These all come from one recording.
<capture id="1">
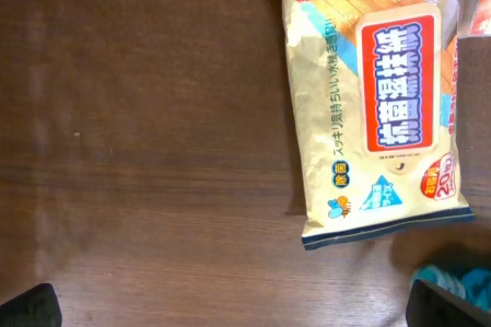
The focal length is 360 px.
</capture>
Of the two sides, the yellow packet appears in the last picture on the right.
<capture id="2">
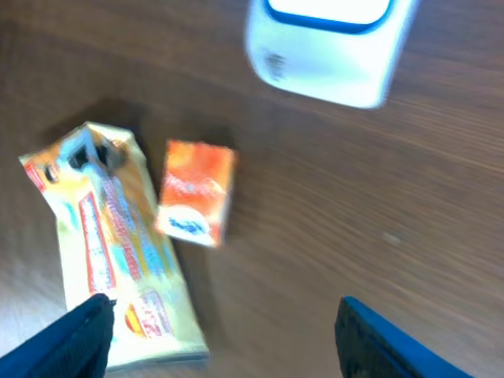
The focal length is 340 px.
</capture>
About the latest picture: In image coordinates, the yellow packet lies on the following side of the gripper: left.
